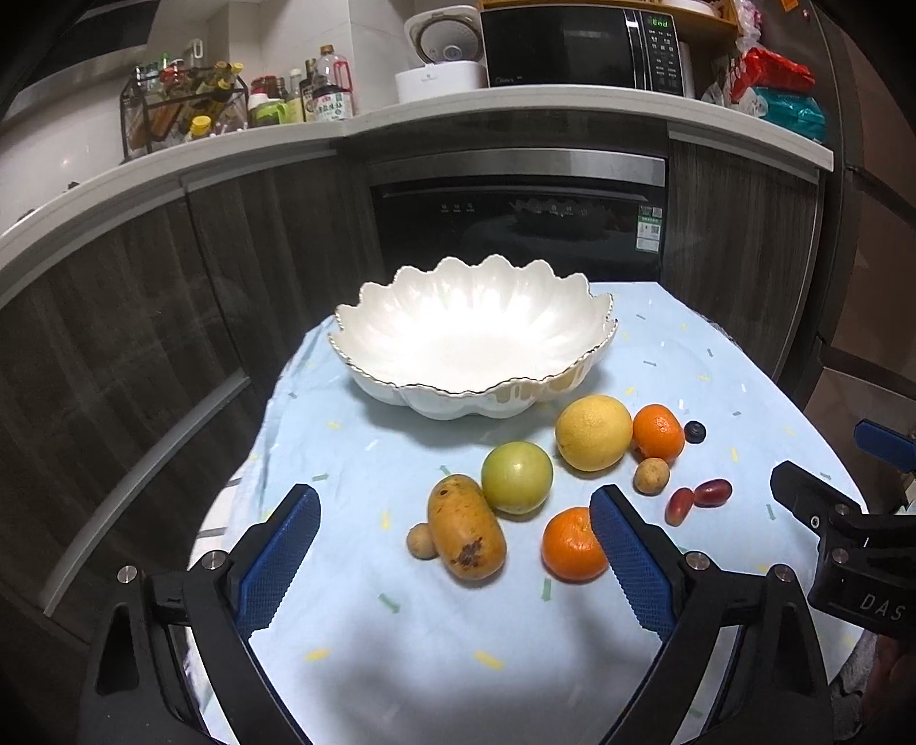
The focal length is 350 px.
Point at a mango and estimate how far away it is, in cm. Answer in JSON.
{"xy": [465, 536], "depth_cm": 17.2}
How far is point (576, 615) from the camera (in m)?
0.16
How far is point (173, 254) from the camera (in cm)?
35.1
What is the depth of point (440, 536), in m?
0.18
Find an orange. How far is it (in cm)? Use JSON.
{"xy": [572, 544], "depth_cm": 16.9}
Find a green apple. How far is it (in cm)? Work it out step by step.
Pixel: (516, 477)
Opposite edges: (516, 440), (516, 516)
Apparent span = 516 - 440 = 76 px
Physical span ≈ 4.8 cm
Distance from the camera = focal length · physical span / apparent span = 350 · 4.8 / 76 = 22.1 cm
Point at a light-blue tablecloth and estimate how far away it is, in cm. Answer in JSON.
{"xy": [458, 658], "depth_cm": 14.7}
